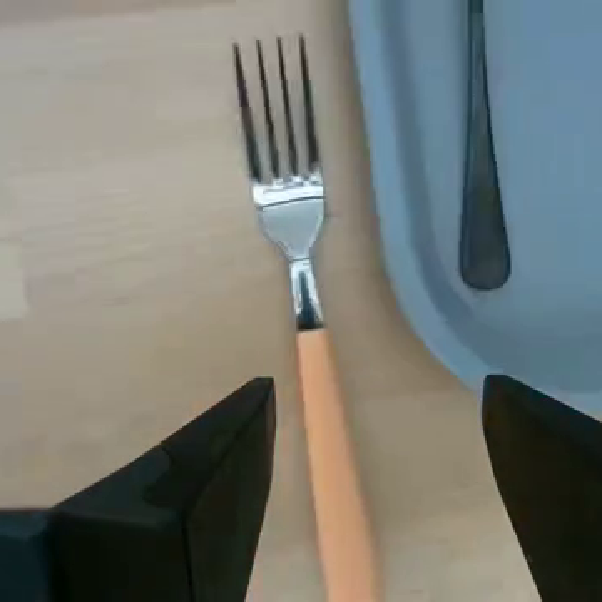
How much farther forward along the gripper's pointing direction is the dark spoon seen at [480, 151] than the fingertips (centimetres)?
7.7 cm.
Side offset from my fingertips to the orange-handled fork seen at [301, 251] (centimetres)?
Left by 1.6 cm.
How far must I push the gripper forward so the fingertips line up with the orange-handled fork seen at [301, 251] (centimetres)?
6.6 cm.
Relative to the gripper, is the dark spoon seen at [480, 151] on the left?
No.
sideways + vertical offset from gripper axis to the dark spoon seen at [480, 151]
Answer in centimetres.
Right by 3.9 cm, up by 4.3 cm.
